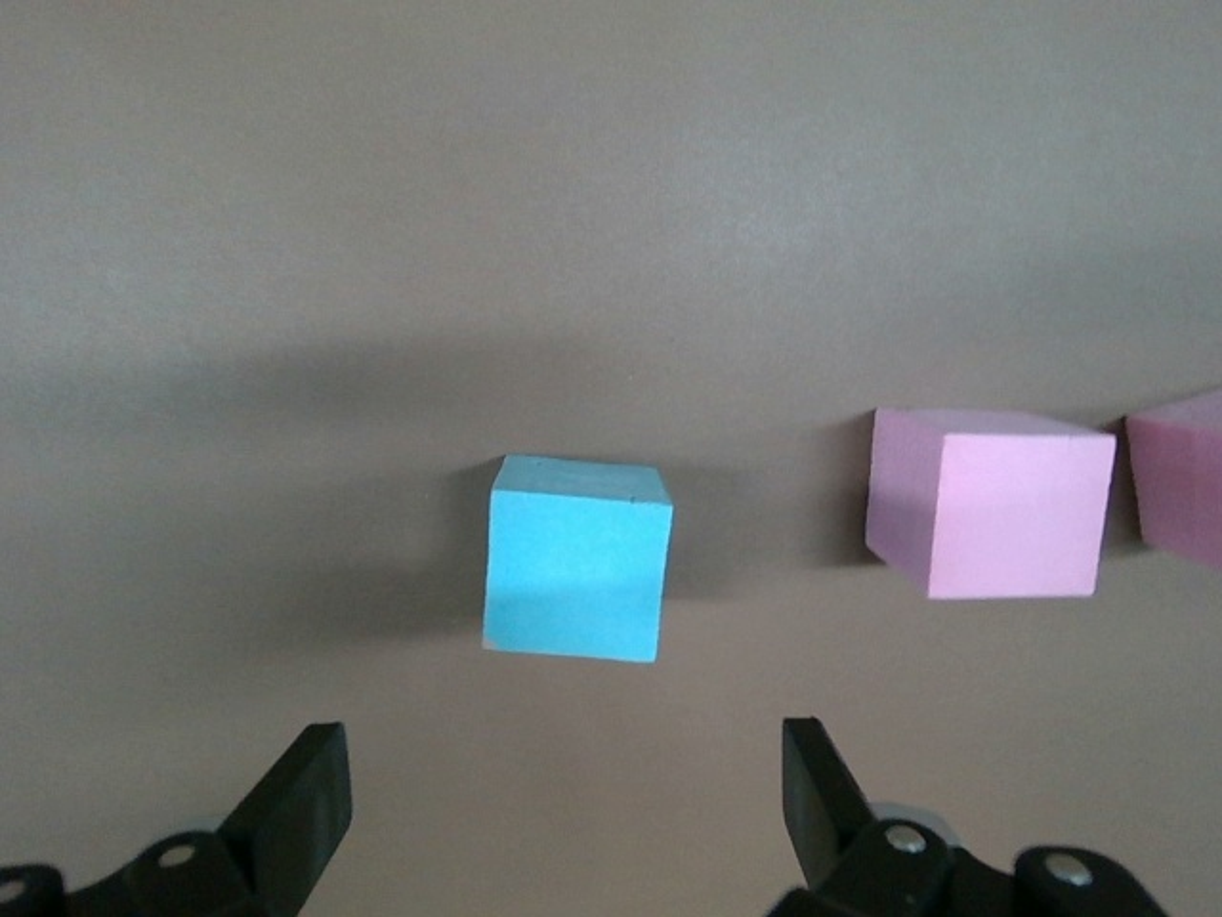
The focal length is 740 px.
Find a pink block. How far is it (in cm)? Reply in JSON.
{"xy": [986, 497], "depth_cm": 25.3}
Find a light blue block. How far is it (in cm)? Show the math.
Location: (579, 530)
Endpoints: (488, 551), (665, 566)
Size in pixels = sqrt((665 - 488)^2 + (566 - 551)^2) = 178 px
True size ≈ 6.0 cm
Depth = focal length * true size / size in pixels = 740 * 6.0 / 178 = 24.9 cm
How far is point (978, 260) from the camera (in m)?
0.29
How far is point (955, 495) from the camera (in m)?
0.25
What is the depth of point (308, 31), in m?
0.27
